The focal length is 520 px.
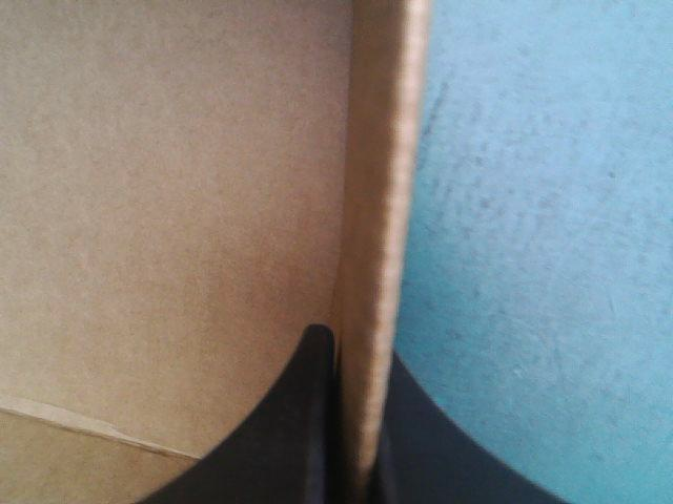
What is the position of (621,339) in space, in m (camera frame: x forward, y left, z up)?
(0.218, -0.119, -0.047)

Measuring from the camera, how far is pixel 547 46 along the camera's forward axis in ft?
0.733

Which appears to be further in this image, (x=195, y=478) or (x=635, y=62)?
(x=635, y=62)

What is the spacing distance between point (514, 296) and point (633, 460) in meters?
0.082

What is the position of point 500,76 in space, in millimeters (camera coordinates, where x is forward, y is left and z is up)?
(226, -71, 65)

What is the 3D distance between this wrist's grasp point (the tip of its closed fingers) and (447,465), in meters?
0.056

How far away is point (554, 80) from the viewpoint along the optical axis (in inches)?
8.76

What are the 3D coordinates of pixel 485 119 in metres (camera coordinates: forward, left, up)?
(0.226, -0.065, 0.047)

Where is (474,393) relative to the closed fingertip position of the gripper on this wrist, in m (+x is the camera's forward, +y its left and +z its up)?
(0.102, -0.058, -0.039)

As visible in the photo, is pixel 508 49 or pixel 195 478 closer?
pixel 195 478

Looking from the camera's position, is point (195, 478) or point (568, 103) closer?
point (195, 478)

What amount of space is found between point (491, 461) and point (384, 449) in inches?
0.56

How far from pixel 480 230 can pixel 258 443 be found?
17.1cm

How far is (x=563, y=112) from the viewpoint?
22.2cm

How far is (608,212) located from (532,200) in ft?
0.101

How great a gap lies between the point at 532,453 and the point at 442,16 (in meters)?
0.192

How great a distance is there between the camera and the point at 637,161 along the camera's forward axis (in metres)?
0.218

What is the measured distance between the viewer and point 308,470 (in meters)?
0.066

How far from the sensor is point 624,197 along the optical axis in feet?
0.717

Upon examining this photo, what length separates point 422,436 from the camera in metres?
0.075

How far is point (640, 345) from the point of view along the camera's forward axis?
217 mm

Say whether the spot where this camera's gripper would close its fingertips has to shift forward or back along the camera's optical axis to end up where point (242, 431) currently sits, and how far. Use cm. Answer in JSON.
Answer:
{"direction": "back", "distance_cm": 4.5}

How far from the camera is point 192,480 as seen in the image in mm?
64

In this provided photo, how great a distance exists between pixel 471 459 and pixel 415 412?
14 mm

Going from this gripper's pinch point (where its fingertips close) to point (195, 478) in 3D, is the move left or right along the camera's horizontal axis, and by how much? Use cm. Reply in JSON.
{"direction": "left", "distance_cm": 1.9}
